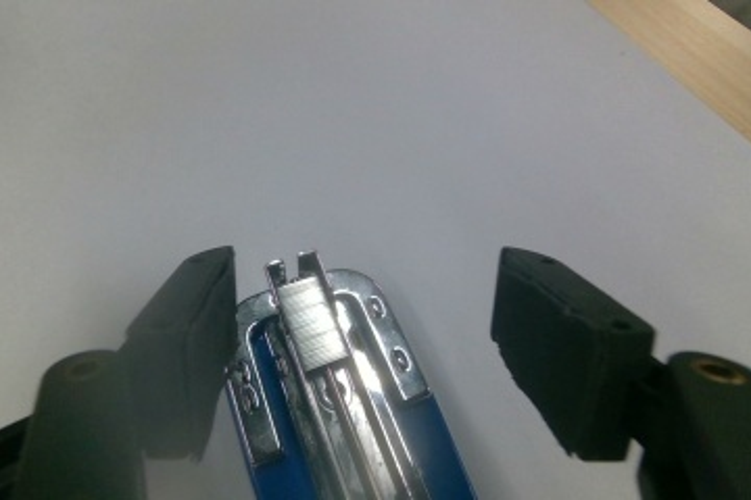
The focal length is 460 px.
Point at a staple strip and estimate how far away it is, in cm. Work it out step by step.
Position in the image: (311, 317)
Opposite edges: (296, 282), (328, 364)
Size in pixels = sqrt((328 - 296)^2 + (364 - 282)^2) = 88 px
Actual size ≈ 2.3 cm
Depth = focal length * actual size / size in pixels = 460 * 2.3 / 88 = 12.0 cm
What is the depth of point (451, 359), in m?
0.147
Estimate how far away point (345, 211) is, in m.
0.175
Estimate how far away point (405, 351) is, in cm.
13.3
